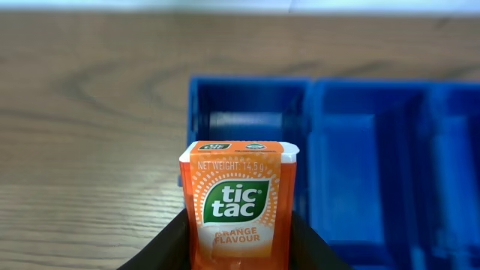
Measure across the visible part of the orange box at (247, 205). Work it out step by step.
Physical span ≈ 3.3 cm
Opposite edges: (187, 205), (292, 205)
Span in pixels = 292 − 187 = 105 px
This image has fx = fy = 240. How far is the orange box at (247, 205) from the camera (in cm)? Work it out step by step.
Depth = focal length × physical span ÷ span in pixels = 240 × 3.3 ÷ 105 = 7.5 cm
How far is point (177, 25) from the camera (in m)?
0.296
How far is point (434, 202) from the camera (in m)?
0.185
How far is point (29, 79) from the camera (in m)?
0.281
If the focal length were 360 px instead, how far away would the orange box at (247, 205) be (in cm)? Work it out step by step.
Depth = focal length × physical span ÷ span in pixels = 360 × 3.3 ÷ 105 = 11.3 cm
